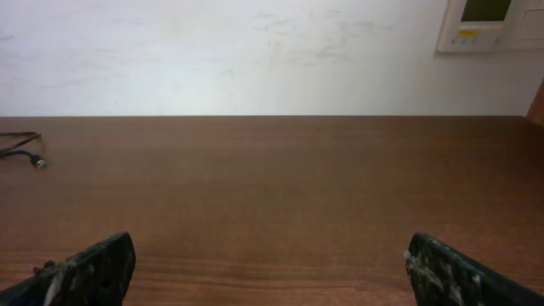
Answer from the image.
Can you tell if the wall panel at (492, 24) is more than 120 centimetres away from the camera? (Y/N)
N
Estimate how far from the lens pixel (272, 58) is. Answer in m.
0.562 metres, roughly.
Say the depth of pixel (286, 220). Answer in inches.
Pixel (286, 220) sits about 13.5 inches away.
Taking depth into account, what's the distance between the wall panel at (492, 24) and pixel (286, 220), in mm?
approx 541 millimetres
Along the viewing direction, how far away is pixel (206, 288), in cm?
I'd say 26.4 centimetres.
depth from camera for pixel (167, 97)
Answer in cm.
It's roughly 60.6 centimetres from the lens.
